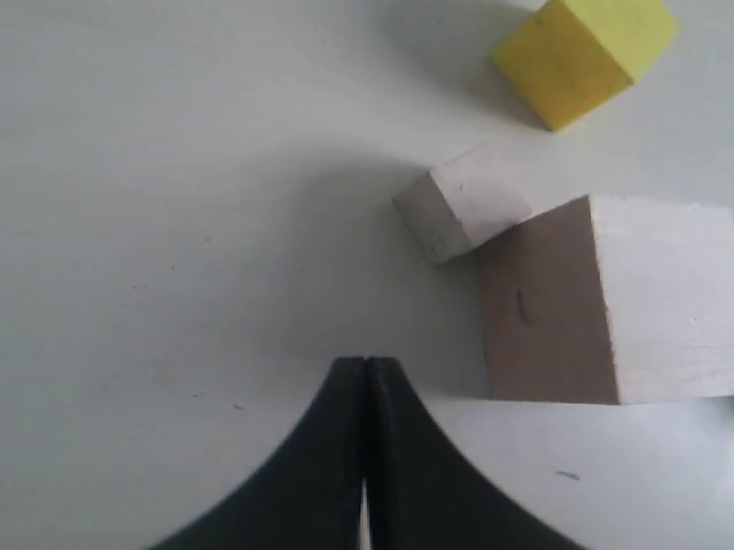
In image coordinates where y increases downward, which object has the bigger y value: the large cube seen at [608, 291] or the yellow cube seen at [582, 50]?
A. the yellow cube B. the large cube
B
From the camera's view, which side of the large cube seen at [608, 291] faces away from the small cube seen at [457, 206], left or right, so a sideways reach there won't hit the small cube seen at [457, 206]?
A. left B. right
B
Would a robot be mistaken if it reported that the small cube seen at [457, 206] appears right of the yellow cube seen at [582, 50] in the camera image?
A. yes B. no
A
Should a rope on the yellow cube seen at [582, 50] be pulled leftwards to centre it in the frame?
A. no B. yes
B
